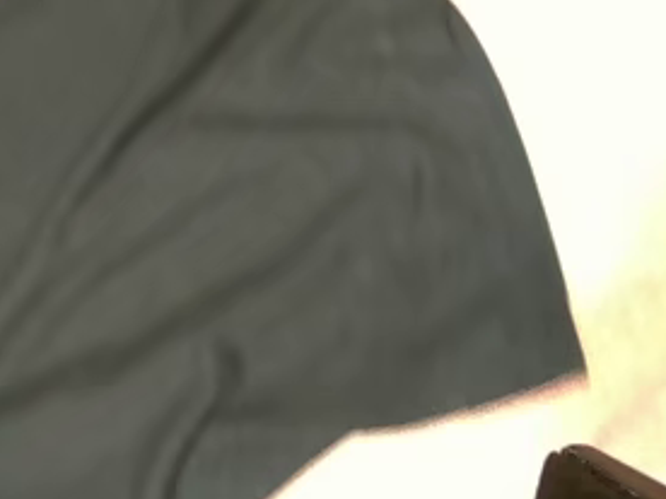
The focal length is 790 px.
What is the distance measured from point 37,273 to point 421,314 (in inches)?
8.13

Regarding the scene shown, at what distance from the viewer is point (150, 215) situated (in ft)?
1.347

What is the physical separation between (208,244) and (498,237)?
0.461 ft

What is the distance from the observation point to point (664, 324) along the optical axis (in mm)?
379

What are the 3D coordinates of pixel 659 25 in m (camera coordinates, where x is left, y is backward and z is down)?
(-0.143, -0.381, -0.102)

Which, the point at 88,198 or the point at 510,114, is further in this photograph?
the point at 88,198

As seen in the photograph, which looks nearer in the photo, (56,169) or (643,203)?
(643,203)

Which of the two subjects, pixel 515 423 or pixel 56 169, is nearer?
pixel 515 423

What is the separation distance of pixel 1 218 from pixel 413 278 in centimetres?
22.9

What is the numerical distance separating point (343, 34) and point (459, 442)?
204mm

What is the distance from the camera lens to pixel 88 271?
0.414 metres

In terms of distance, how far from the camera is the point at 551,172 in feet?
1.265

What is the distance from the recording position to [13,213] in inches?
16.57

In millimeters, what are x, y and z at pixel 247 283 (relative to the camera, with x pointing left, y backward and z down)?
(45, -403, 17)

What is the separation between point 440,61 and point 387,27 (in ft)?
0.102

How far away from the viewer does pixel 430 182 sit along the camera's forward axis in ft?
1.286

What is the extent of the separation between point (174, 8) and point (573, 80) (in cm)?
20.1

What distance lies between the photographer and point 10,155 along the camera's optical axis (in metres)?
0.422

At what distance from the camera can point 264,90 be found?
1.325 ft

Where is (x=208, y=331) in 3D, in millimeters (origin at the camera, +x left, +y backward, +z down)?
(65, -405, 42)

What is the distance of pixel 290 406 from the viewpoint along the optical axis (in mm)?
398
